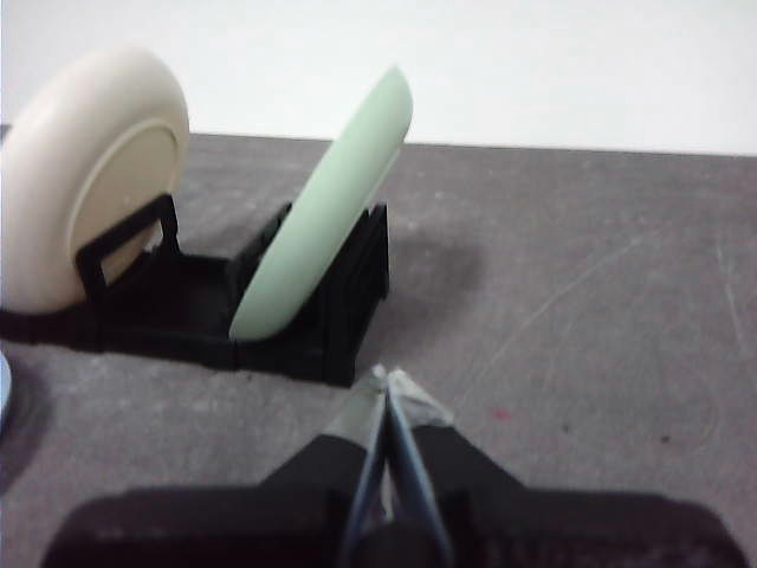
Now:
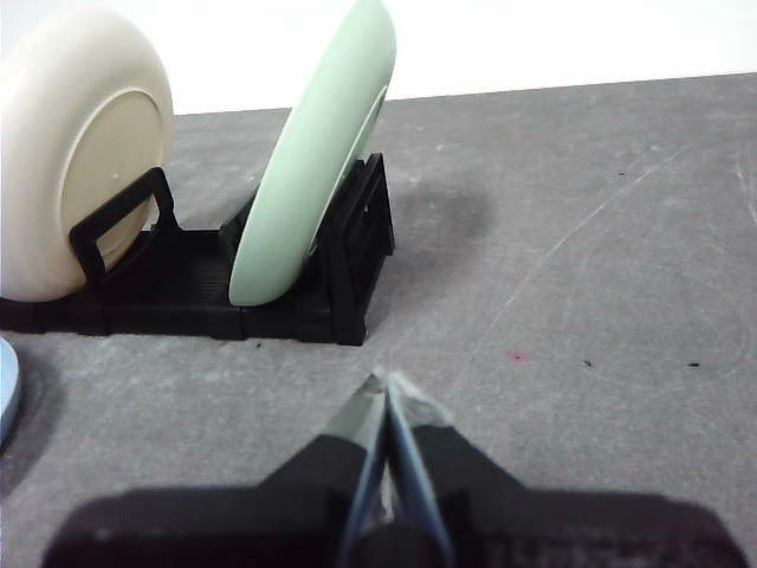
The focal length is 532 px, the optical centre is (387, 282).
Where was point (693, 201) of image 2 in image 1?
[674, 277]
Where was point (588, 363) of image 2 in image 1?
[566, 428]
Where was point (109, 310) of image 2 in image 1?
[105, 329]
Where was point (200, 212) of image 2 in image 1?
[199, 235]
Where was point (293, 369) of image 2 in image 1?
[282, 407]
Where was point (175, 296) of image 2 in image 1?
[170, 320]
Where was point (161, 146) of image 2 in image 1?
[173, 174]
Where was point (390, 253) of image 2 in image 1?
[384, 298]
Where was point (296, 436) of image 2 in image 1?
hidden
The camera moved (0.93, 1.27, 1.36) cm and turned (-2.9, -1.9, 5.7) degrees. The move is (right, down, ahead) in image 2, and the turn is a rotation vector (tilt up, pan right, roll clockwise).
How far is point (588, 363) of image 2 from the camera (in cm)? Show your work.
Match in image 1: (566, 428)
Lens distortion: small
With the camera's turn undone = (566, 428) rotated by (2.9, 1.9, -5.7) degrees = (596, 382)
Shift in y = 382 - 363 = 19 px
Pixels from centre = 382 - 282 = 100 px
Depth = (focal length * move down - pixels from centre * move ahead) / shift = (532 * 1.27 - 100 * 1.36) / 19 = (675.64 - 136) / 19 = 539.64 / 19 = 28.4 cm
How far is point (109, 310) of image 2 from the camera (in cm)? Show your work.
Match in image 1: (105, 329)
Lens distortion: small
With the camera's turn undone = (105, 329) rotated by (2.9, 1.9, -5.7) degrees = (133, 328)
Shift in x = 133 - 109 = 24 px
Pixels from centre = 133 - 387 = -254 px
Depth = (focal length * move right - pixels from centre * move ahead) / shift = (532 * 0.93 - (-254) * 1.36) / 24 = (494.76 - (-345.44)) / 24 = 840.2 / 24 = 35.0 cm
